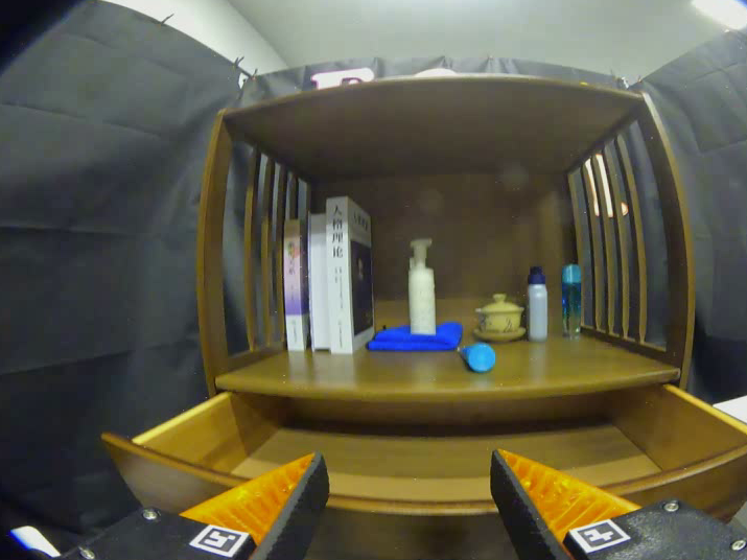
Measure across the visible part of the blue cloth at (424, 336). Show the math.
Real span: about 13.4 cm
Edge pixels: (375, 336), (462, 336)
Apparent span = 462 - 375 = 87 px
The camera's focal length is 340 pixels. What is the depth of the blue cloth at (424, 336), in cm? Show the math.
Depth = focal length * real span / apparent span = 340 * 13.4 / 87 = 52.4 cm
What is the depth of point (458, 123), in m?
0.41
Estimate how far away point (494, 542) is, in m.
0.14
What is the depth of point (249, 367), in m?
0.41
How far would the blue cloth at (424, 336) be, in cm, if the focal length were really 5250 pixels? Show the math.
Depth = focal length * real span / apparent span = 5250 * 13.4 / 87 = 808.6 cm
